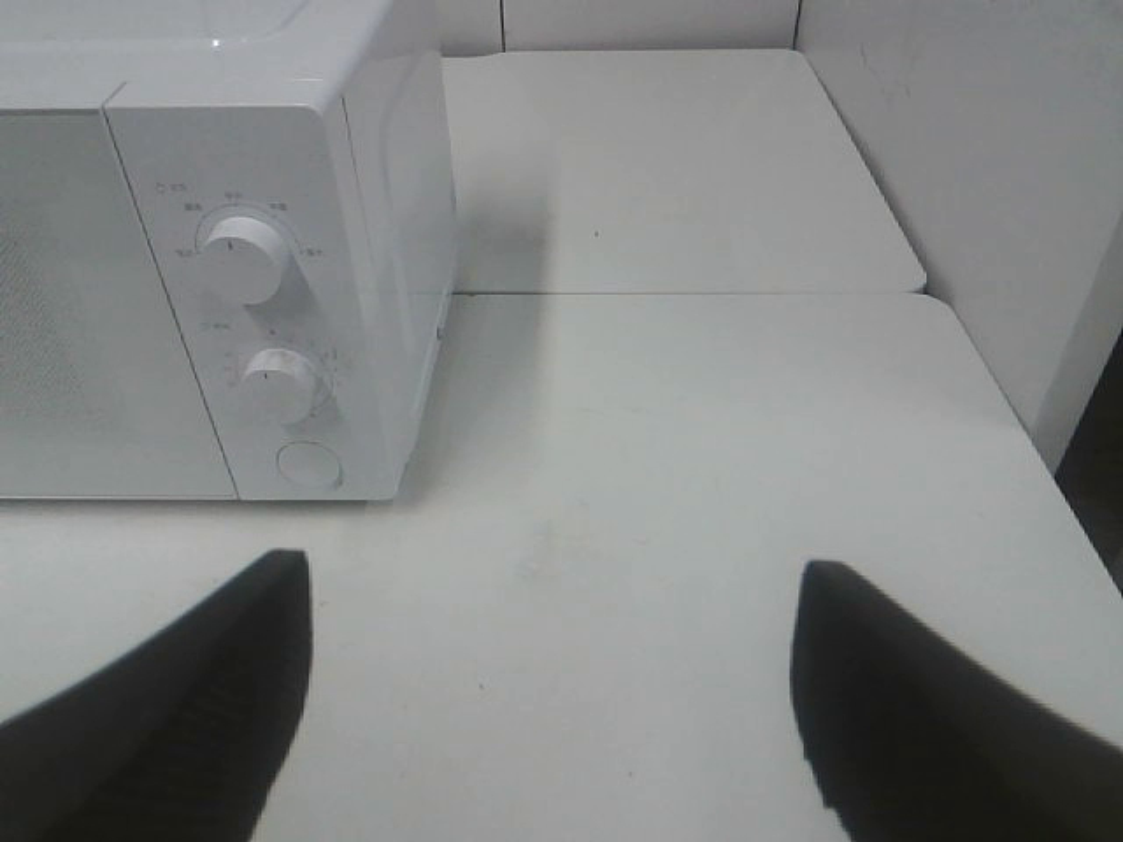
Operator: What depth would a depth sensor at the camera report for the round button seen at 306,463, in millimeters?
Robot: 483 millimetres
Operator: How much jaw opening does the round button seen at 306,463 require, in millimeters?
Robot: 35 millimetres
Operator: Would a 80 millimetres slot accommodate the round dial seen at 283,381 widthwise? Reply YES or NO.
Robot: YES
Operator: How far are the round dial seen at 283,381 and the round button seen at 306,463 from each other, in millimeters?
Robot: 70 millimetres
